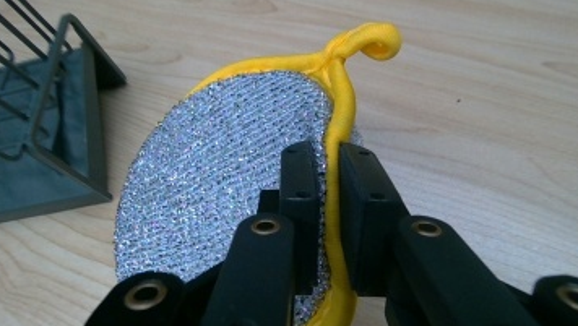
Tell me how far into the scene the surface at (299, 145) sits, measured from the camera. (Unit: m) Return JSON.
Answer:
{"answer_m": 0.107}
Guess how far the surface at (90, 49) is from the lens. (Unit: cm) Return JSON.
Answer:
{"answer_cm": 21.7}
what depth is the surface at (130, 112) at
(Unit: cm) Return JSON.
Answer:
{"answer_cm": 23.6}
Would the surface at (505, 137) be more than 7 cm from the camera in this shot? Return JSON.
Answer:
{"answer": true}
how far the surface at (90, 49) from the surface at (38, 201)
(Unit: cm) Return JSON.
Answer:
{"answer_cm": 9.5}
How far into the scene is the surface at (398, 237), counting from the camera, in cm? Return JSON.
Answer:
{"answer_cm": 7.2}
